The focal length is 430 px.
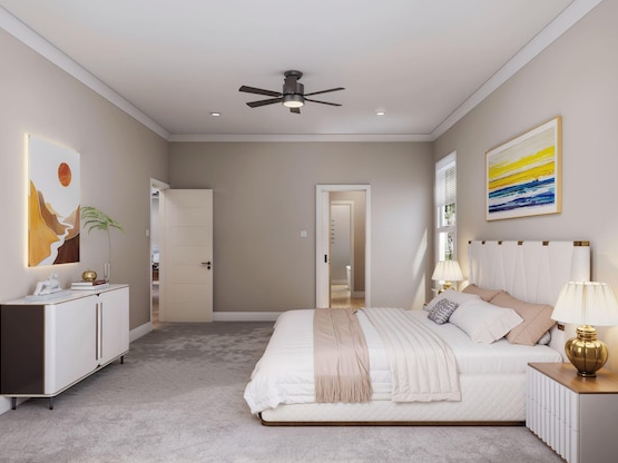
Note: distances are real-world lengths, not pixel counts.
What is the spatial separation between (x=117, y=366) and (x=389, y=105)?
4231 millimetres

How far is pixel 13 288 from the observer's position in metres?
3.24

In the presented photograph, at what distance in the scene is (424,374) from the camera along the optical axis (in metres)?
2.89

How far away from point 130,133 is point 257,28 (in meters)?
2.73

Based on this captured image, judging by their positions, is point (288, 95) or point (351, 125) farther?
point (351, 125)

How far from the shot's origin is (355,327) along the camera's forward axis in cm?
365

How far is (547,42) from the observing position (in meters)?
3.36

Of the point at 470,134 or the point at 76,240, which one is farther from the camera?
the point at 470,134

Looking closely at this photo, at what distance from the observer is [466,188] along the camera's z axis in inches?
206

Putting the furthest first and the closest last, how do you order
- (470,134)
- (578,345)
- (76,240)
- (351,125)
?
(351,125), (470,134), (76,240), (578,345)

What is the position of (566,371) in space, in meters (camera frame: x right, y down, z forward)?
(1.60, 0.87, 2.62)

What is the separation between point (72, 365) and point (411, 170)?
209 inches

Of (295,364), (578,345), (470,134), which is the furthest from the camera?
(470,134)

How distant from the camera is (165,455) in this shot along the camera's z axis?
249 centimetres

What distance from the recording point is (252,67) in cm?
411

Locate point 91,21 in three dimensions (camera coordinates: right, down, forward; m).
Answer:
(-1.64, -1.59, 3.29)

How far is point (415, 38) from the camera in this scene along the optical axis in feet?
11.6

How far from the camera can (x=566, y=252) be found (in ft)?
9.69

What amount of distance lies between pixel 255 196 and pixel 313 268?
1.48 m

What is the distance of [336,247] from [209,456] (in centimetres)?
922

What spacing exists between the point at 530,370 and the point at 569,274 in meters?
0.72

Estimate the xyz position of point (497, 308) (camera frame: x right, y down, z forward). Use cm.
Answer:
(147, 60, 330)

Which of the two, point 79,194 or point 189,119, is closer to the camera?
point 79,194
